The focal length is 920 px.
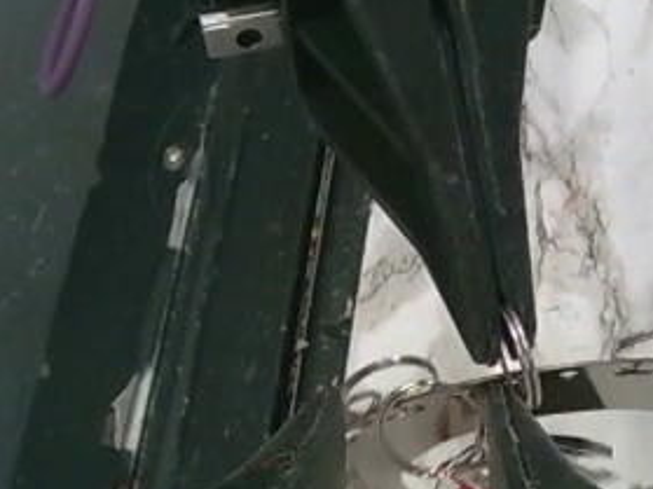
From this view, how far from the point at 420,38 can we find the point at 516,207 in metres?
0.035

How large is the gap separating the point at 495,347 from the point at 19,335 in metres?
0.338

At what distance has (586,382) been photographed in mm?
178

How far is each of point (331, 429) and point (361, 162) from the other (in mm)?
82

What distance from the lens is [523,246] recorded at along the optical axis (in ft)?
0.561

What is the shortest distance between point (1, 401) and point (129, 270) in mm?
85

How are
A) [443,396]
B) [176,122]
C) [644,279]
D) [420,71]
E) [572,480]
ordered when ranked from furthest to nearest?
1. [176,122]
2. [644,279]
3. [443,396]
4. [420,71]
5. [572,480]

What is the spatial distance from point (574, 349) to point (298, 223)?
143 mm

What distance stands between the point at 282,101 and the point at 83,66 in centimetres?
13.2

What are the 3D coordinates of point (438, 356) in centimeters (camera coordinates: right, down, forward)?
(4.6, 4.5, 36.9)

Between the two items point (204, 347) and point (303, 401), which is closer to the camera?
point (303, 401)

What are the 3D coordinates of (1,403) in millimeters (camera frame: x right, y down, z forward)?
(-150, 75, 447)

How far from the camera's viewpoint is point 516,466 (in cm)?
10.9

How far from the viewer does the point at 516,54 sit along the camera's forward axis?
0.534 ft

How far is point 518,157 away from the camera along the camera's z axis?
0.167m

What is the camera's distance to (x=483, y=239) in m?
0.170

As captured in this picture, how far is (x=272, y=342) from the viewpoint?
1.324 feet

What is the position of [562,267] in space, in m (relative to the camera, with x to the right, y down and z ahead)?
(0.095, 0.009, 0.362)

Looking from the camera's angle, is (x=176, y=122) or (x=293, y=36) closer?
(x=293, y=36)

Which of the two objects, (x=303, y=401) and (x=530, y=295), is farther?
(x=303, y=401)

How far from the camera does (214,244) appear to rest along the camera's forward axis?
1.431 feet

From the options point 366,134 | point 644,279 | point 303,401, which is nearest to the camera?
point 366,134

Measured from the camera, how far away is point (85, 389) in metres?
0.431
